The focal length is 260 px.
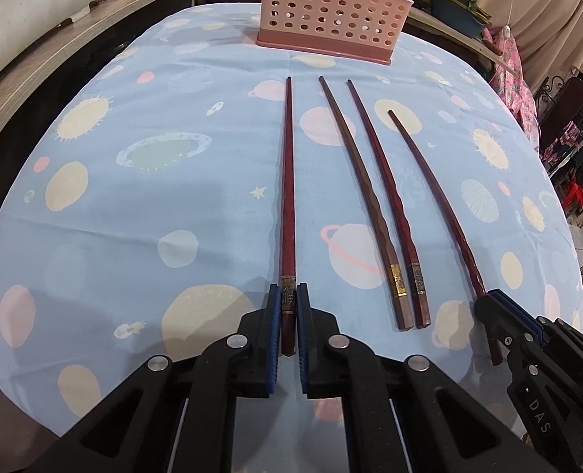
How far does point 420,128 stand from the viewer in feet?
0.713

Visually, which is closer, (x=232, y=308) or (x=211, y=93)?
(x=232, y=308)

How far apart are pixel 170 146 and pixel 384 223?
0.527 feet

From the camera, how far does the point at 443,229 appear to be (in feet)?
0.551

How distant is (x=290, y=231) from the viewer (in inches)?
5.86

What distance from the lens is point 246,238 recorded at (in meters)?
0.146

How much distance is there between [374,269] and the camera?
5.82 inches

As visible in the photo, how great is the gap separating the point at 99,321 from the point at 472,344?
9.13 inches

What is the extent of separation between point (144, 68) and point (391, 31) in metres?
0.309

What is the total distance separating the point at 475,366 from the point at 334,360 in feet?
0.432

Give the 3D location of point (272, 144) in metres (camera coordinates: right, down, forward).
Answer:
(-0.014, -0.067, 0.180)

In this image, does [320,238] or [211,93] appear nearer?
[320,238]

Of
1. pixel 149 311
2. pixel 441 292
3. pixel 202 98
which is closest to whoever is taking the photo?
pixel 149 311

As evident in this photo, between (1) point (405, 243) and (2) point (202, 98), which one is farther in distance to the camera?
(2) point (202, 98)

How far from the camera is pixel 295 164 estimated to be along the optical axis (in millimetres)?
174

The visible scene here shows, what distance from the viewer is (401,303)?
13.7 cm

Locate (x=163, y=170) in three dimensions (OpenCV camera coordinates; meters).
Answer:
(-0.088, -0.045, 0.159)

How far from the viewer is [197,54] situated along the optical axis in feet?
0.767

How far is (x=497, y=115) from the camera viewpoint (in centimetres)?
28.9

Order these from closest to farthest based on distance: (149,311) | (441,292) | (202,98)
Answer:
(149,311), (441,292), (202,98)

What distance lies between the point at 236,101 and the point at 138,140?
0.294 feet

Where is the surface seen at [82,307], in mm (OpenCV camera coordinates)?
(-123, 44, 112)

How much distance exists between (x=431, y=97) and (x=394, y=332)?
282mm
